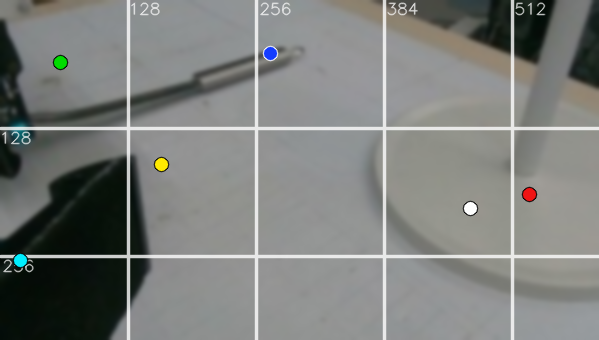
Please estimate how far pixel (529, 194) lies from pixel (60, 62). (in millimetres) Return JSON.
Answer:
{"estimate_mm": 452}
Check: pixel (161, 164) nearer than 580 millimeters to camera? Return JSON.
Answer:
{"estimate": true}
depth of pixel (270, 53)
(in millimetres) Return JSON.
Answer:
{"estimate_mm": 502}
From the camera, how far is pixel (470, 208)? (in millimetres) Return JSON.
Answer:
{"estimate_mm": 318}
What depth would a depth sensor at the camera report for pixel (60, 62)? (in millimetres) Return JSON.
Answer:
{"estimate_mm": 523}
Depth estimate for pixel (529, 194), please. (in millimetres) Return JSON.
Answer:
{"estimate_mm": 327}
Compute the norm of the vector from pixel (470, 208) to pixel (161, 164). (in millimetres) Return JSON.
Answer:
{"estimate_mm": 220}
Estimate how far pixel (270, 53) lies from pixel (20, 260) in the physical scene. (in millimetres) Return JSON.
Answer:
{"estimate_mm": 460}
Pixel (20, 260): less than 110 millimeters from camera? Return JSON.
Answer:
{"estimate": true}
